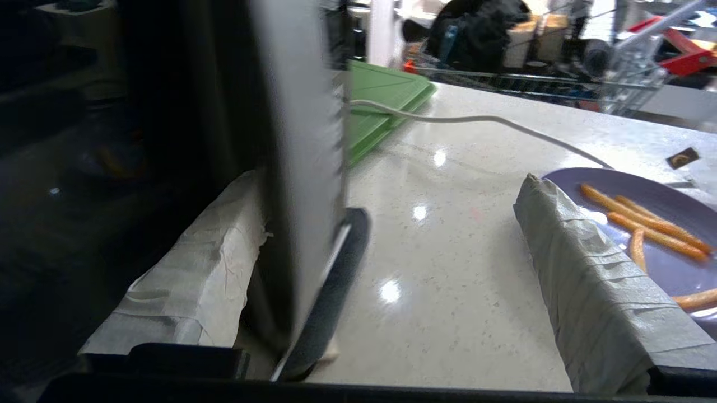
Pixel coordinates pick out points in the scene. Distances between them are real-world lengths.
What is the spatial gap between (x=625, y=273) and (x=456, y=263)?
22.7 centimetres

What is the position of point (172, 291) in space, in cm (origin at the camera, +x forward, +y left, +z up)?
(7.7, 4.1, -1.9)

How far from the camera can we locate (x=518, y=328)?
261 mm

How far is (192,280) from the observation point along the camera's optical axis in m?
0.081

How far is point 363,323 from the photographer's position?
259 millimetres

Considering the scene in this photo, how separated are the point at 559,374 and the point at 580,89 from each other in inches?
34.95

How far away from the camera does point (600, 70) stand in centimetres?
85.9

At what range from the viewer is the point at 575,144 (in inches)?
19.23

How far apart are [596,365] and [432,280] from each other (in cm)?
21.6

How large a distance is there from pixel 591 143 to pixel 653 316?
0.504 metres

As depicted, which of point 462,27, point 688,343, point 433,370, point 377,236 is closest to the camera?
point 688,343

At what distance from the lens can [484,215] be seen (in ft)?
1.174

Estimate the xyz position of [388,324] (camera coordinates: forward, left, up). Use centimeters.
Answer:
(25.9, -2.0, -8.8)

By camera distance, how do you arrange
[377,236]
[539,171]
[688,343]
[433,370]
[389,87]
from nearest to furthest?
1. [688,343]
2. [433,370]
3. [377,236]
4. [539,171]
5. [389,87]

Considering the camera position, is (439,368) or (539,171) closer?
(439,368)

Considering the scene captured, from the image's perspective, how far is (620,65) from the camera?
90.2cm

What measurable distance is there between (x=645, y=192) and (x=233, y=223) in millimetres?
437

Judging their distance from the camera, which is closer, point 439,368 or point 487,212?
point 439,368

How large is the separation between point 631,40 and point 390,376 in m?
1.145

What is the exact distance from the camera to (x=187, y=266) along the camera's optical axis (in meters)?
0.084

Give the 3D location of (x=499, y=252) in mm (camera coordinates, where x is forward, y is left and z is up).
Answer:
(320, -124, -45)

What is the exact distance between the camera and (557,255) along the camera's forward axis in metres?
0.101

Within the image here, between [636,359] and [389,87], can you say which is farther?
[389,87]
